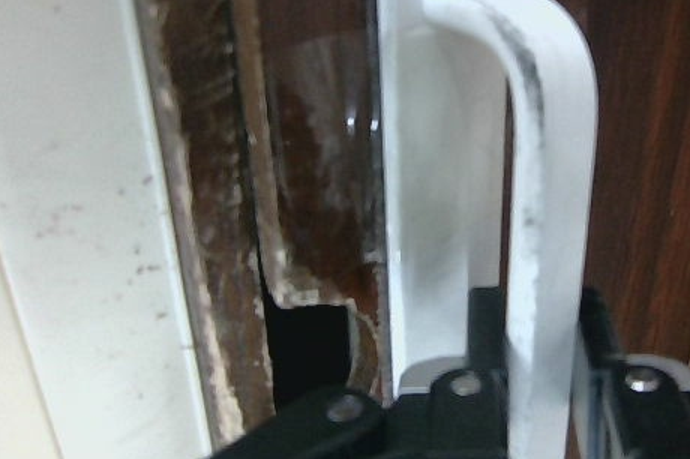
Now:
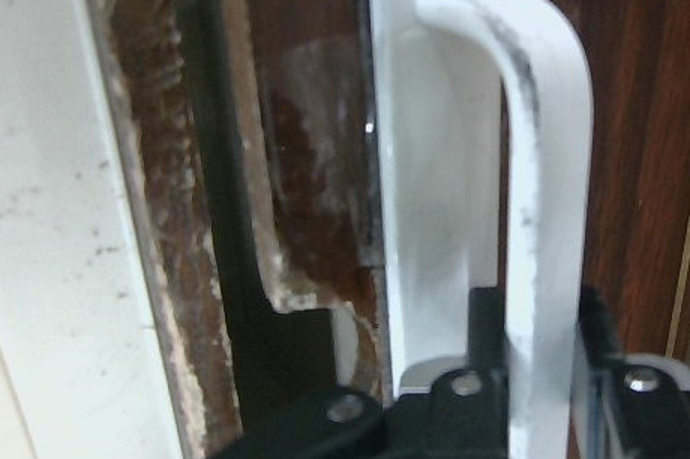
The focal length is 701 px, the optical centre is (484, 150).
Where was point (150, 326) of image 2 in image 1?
[189, 346]
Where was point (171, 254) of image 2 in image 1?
[216, 273]
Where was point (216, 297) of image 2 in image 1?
[259, 317]
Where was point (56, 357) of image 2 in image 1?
[93, 381]
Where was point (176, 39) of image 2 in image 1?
[228, 50]
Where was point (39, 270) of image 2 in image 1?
[79, 291]
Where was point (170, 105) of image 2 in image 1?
[219, 119]
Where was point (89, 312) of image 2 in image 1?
[128, 334]
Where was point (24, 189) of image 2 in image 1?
[66, 207]
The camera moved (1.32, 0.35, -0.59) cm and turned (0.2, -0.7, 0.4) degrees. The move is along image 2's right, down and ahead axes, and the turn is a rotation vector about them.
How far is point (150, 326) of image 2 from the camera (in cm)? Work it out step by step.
Match in image 1: (189, 346)
Lens distortion: small
Without the rotation = (189, 346) rotated by (-0.2, 0.7, -0.4) degrees = (200, 350)
Disparity in x = 200 - 150 = 50 px
Pixels from centre = 200 - 484 = -284 px
Depth = (focal length · move right - pixels from centre · move ahead) / disparity = (701 · 1.32 - (-284) · (-0.59)) / 50 = (925.32 - 167.56) / 50 = 757.76 / 50 = 15.2 cm
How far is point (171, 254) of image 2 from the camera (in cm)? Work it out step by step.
Match in image 1: (216, 273)
Lens distortion: small
Without the rotation = (216, 273) rotated by (-0.2, 0.7, -0.4) degrees = (226, 277)
Disparity in x = 226 - 171 = 55 px
Pixels from centre = 226 - 484 = -258 px
Depth = (focal length · move right - pixels from centre · move ahead) / disparity = (701 · 1.32 - (-258) · (-0.59)) / 55 = (925.32 - 152.22) / 55 = 773.1 / 55 = 14.1 cm
